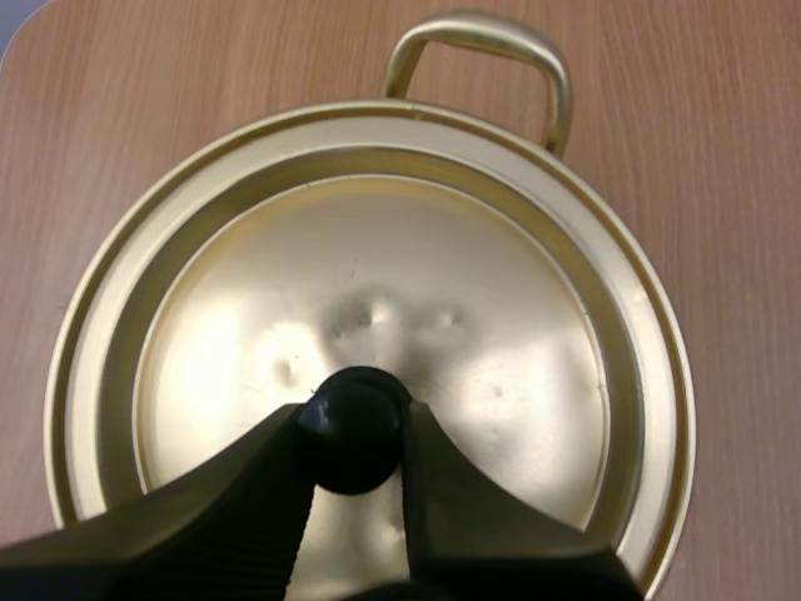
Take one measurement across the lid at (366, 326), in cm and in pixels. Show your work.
Real size ≈ 18.0 cm
Edge pixels: (77, 293), (686, 364)
Apparent size = √((686 − 77)² + (364 − 293)²) = 613 px
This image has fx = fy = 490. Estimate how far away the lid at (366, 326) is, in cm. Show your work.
Distance from the camera = focal length × real size / apparent size = 490 × 18.0 / 613 = 14.4 cm
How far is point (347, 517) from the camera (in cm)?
13.8
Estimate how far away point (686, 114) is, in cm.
20.9
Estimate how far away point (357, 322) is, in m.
0.151
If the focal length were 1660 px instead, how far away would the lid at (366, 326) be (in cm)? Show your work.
Distance from the camera = focal length × real size / apparent size = 1660 × 18.0 / 613 = 48.7 cm
